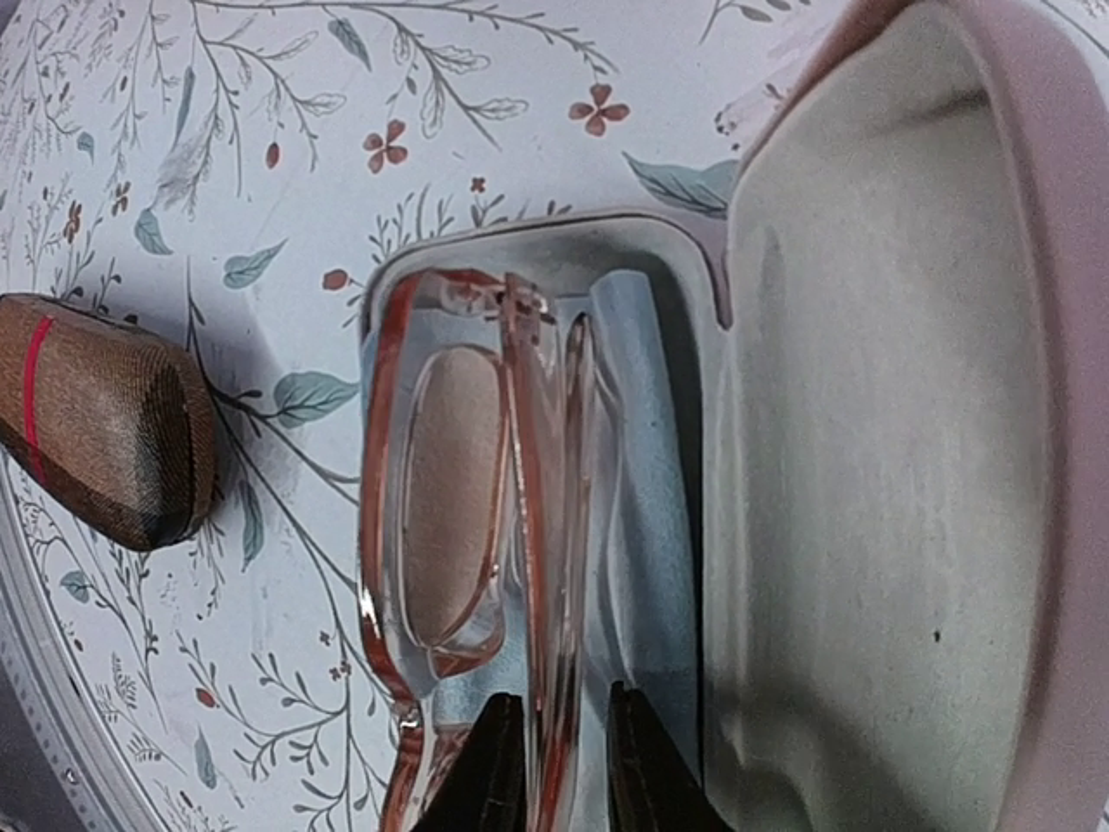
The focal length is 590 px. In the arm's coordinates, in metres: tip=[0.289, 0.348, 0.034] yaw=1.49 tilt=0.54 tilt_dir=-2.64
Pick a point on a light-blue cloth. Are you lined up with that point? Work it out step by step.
Light-blue cloth: at (642, 607)
Where the gripper would land: (603, 657)
Offset right in the image ≈ 0.010 m
Offset up in the image ≈ 0.016 m
Image right, in the arm's axes = (cos(yaw), sin(yaw)) = (cos(1.49), sin(1.49)) = (0.081, 0.997)
Image up, in the arm's axes = (-sin(yaw), cos(yaw)) = (-0.997, 0.081)
Move = offset right · image right + offset up · image up = 0.010 · (0.081, 0.997) + 0.016 · (-0.997, 0.081) = (-0.015, 0.011) m
Goal = tip + move = (0.289, 0.348) + (-0.015, 0.011) = (0.274, 0.359) m
Distance to move = √((-0.015)² + 0.011²) = 0.019 m
Lined up (within 0.02 m)? 0.019 < 0.02, so yes
